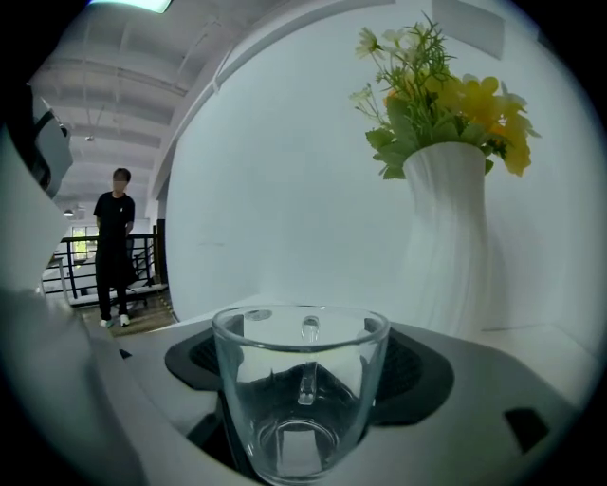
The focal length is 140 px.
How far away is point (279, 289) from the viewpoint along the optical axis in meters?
0.385

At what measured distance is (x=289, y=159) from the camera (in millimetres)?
346

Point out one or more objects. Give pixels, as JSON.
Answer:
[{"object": "glass cup", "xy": [301, 390]}]

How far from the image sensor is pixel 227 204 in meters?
0.494

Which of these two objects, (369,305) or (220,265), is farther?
(220,265)

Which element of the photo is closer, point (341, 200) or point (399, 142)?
point (399, 142)

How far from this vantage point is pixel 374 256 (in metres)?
0.263

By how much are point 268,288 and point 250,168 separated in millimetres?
384

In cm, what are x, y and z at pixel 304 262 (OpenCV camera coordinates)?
(0.2, 4.2, 33.9)

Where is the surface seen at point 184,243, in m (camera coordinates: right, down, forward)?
(-0.712, -0.007, 0.711)

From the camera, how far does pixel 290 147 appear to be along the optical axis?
343mm

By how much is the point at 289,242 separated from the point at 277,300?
17.1 cm

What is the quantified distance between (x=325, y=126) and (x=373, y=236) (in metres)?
0.286

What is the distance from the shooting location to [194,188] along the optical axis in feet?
2.131

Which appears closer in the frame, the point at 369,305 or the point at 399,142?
the point at 399,142

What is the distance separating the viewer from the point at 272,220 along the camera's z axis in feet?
1.252

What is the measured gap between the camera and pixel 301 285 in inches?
13.74

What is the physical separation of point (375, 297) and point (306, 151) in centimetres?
37.1
